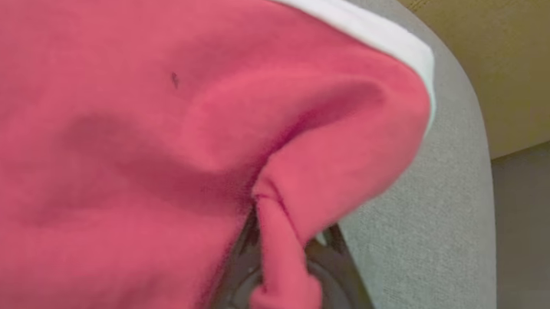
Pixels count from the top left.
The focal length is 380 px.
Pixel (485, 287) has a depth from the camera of 23.5cm.
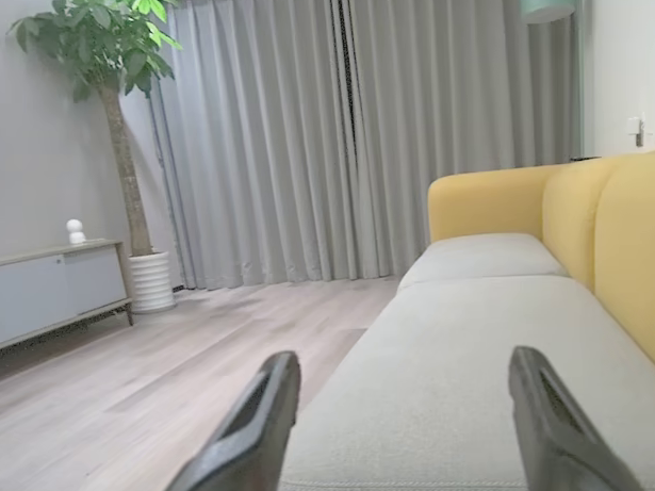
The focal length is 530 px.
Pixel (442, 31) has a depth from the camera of 350.1cm.
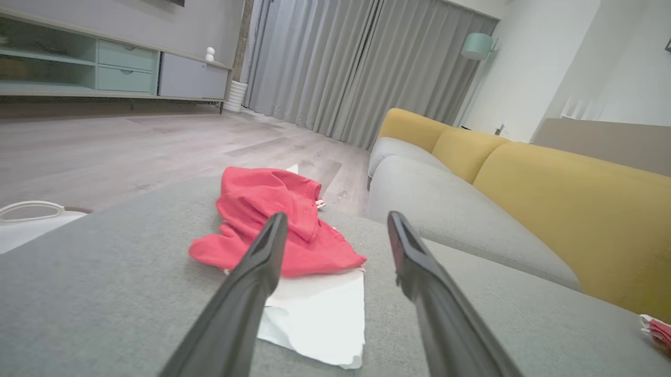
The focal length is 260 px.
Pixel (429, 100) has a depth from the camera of 342.4cm.
